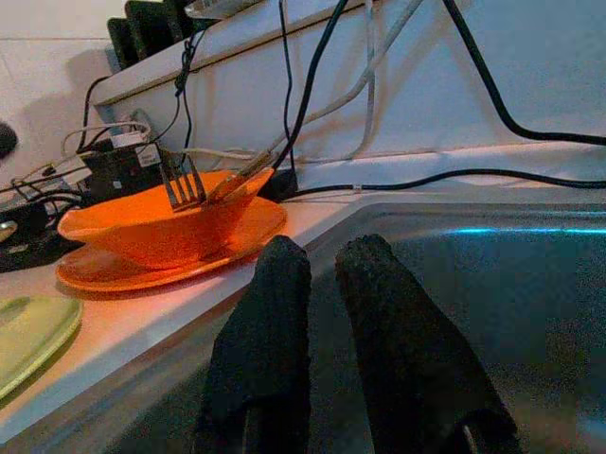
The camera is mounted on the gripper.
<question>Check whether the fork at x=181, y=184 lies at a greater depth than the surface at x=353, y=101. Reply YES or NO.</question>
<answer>NO</answer>
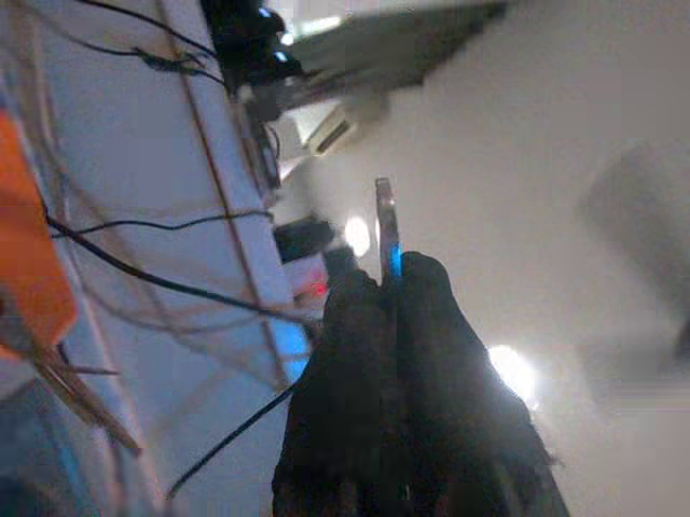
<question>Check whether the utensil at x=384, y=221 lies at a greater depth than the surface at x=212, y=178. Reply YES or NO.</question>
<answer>NO</answer>
